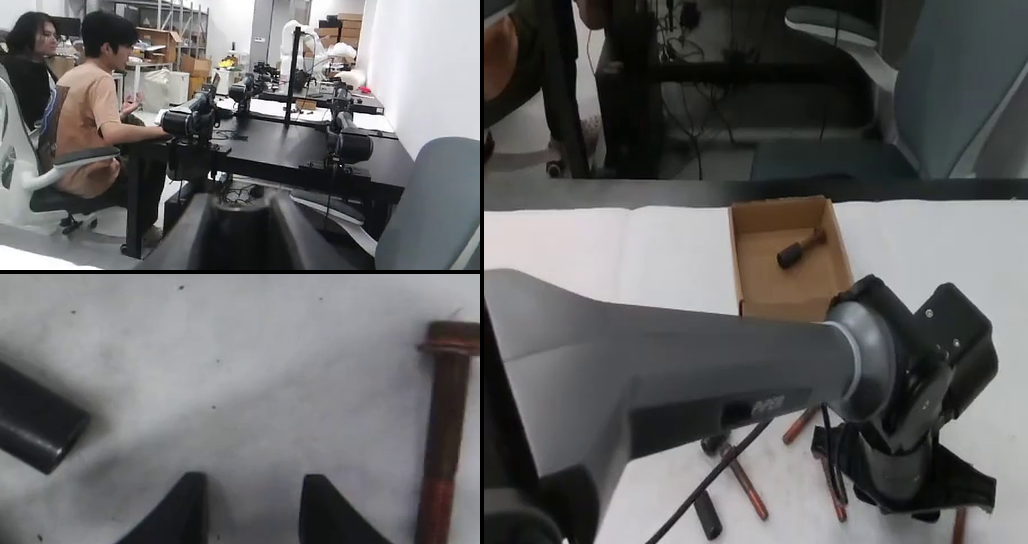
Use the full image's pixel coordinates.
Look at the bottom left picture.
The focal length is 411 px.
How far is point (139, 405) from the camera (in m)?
0.118
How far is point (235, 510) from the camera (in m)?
0.125
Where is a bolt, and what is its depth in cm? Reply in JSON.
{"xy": [446, 451], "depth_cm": 12.4}
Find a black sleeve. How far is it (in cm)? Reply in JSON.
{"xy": [31, 427], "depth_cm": 10.1}
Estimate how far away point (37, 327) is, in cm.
11.1
